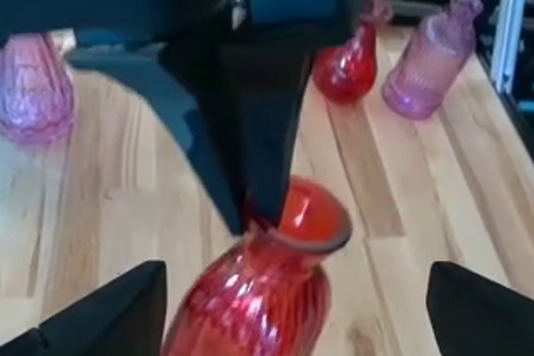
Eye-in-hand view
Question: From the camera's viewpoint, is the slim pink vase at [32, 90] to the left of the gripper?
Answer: Yes.

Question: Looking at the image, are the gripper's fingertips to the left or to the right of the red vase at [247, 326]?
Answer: right

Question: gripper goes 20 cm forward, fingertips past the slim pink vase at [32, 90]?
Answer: No.

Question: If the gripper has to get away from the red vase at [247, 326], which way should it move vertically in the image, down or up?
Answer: up

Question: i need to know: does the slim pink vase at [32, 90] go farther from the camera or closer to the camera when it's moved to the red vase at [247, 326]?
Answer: closer

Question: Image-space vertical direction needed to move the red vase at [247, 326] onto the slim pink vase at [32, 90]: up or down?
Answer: up

